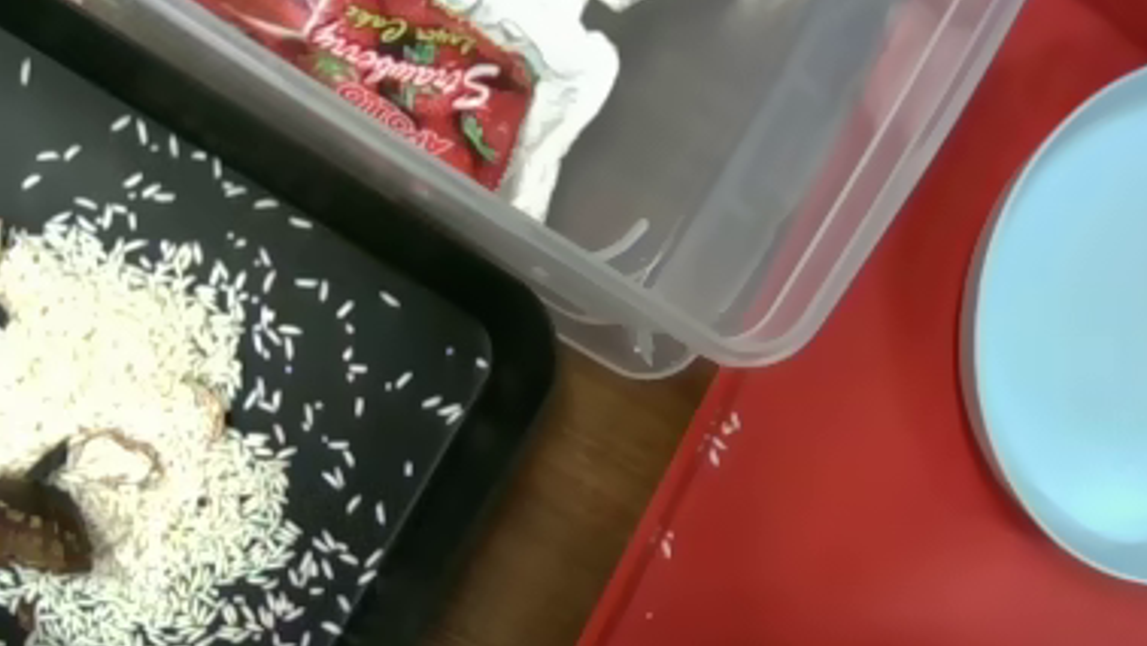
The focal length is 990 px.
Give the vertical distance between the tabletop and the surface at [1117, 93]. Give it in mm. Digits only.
15
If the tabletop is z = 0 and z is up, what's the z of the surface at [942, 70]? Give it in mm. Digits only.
100
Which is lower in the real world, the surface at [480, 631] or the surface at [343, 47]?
surface at [480, 631]
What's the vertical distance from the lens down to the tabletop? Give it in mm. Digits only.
310
